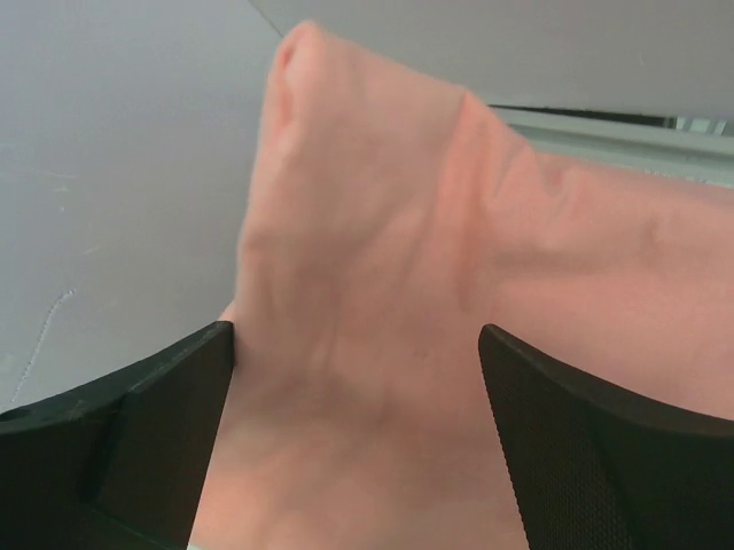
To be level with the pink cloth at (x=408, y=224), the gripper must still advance 0.052 meters.
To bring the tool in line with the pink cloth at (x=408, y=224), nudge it right.
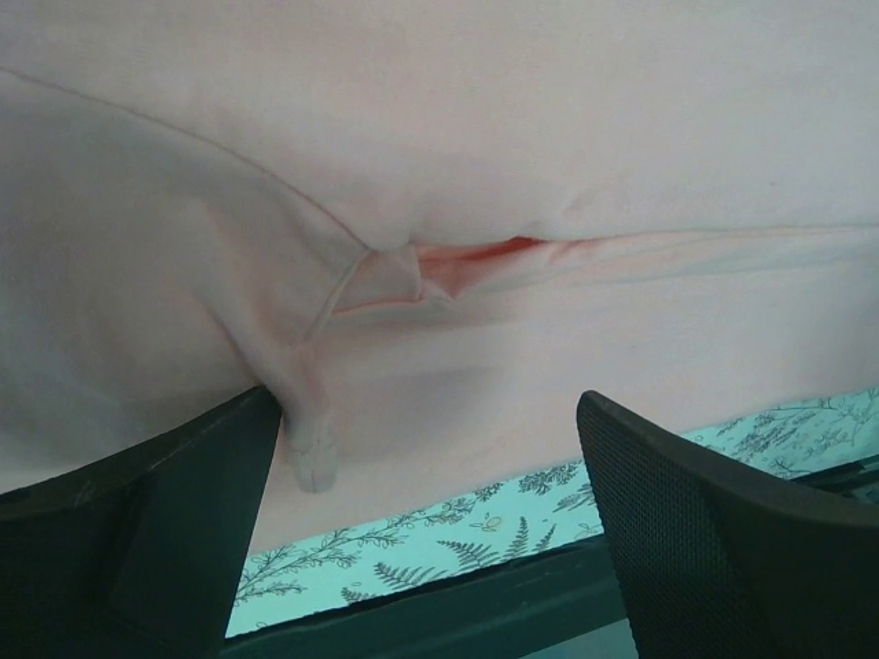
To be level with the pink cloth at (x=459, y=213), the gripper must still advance 0.021 meters.
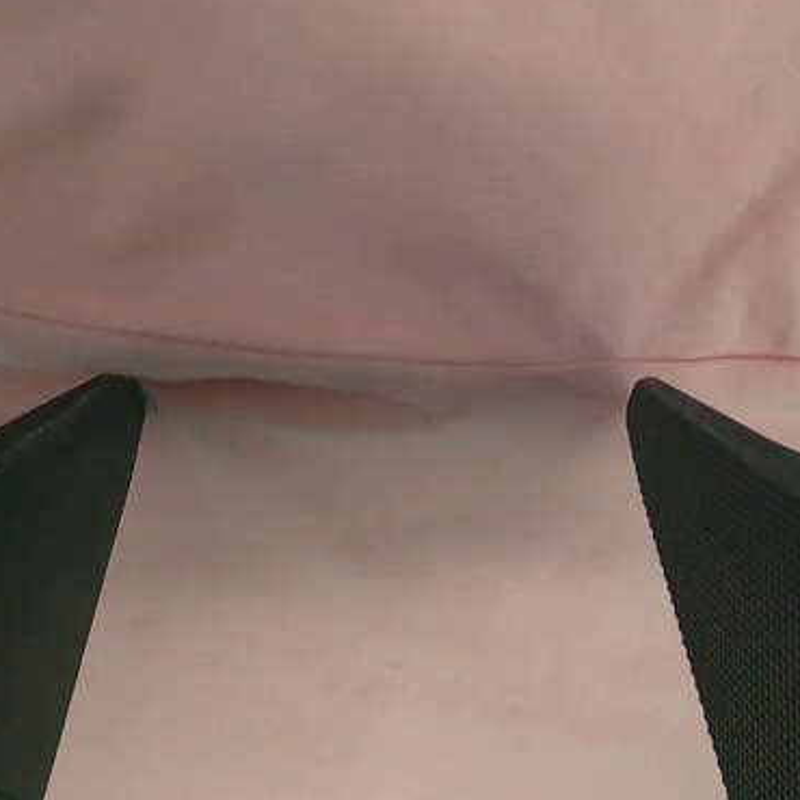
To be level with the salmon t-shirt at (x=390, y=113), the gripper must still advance 0.030 meters.
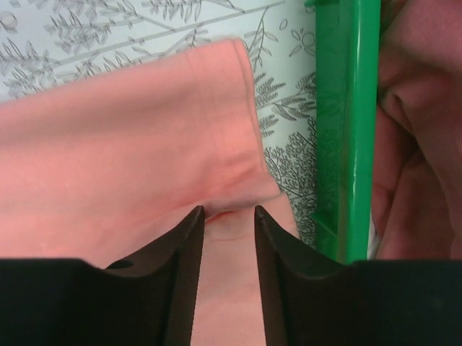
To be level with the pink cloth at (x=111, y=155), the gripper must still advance 0.026 meters.
